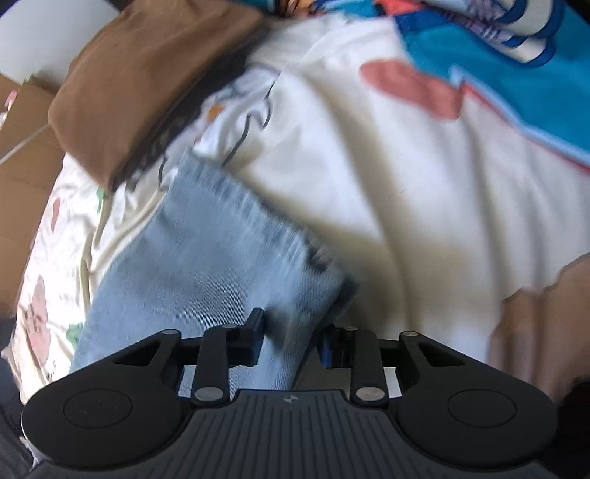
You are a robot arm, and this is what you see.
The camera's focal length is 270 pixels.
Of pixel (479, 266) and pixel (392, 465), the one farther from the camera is pixel (479, 266).
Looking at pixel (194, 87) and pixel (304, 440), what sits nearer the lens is pixel (304, 440).
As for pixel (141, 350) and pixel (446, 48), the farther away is pixel (446, 48).
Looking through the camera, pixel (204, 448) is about 4 centimeters away.
